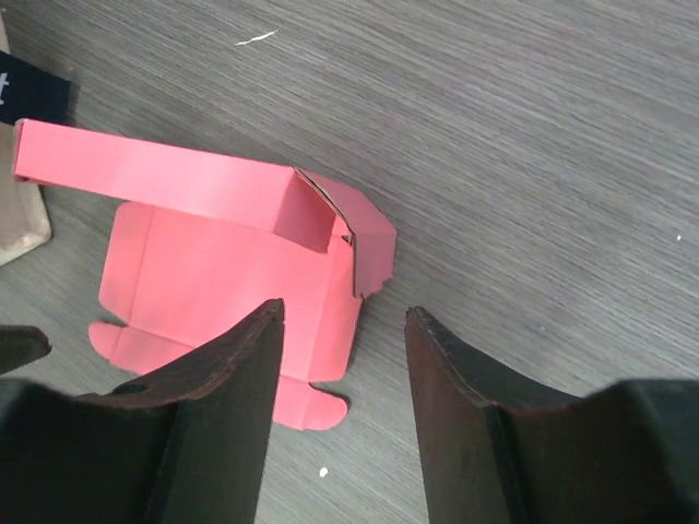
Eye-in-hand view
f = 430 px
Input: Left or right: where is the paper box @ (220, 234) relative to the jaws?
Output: Should be left.
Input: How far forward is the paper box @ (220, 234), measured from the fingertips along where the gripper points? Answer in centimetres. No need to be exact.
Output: Looks like 8 cm.
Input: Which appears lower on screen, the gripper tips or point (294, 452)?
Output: Point (294, 452) is lower in the image.
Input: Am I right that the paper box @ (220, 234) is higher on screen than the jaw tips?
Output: Yes.
